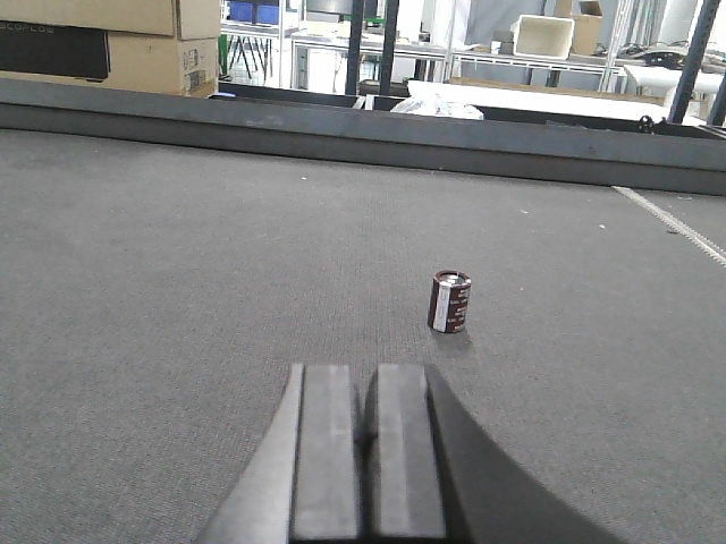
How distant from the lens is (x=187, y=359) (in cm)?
39.0

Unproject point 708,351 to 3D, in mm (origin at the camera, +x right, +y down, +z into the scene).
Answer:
(271, 79, 451)

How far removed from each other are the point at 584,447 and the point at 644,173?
2.251 feet

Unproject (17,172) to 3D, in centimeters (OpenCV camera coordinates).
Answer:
(-46.2, -10.7, 74.4)

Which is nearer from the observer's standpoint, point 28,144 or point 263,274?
point 263,274

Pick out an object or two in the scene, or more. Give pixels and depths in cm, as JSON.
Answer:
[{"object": "small dark can", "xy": [450, 303], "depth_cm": 43.2}]

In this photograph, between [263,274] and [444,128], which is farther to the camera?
[444,128]

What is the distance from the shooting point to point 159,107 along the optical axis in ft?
2.836

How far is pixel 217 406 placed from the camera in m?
0.346

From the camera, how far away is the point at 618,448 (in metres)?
0.341

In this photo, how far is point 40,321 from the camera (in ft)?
1.386

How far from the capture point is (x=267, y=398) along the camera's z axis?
0.357 metres

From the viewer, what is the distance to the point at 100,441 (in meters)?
0.313

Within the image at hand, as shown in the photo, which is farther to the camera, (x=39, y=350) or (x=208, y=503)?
(x=39, y=350)

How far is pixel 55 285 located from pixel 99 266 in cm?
4.4

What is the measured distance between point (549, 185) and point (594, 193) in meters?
0.067

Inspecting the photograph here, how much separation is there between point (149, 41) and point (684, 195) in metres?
0.839

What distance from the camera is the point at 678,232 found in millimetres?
707
